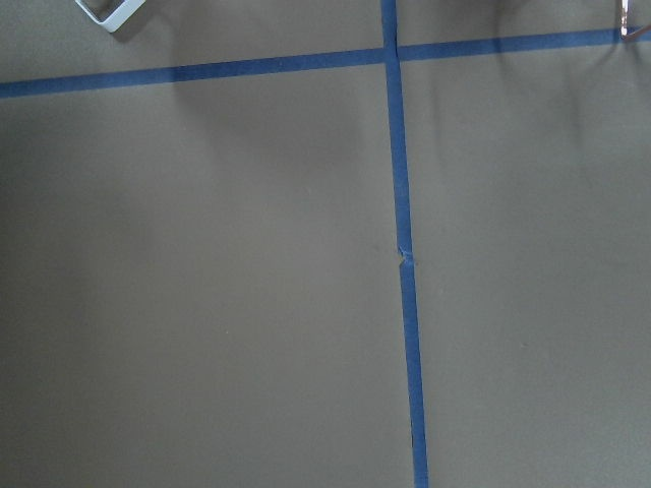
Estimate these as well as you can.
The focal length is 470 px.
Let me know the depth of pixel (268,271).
roughly 0.326 m

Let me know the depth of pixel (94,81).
roughly 0.316 m

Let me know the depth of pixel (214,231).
roughly 0.324 m

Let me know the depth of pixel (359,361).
roughly 0.331 m

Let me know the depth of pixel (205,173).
roughly 0.321 m

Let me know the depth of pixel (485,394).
roughly 0.332 m

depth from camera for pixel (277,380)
roughly 0.333 m

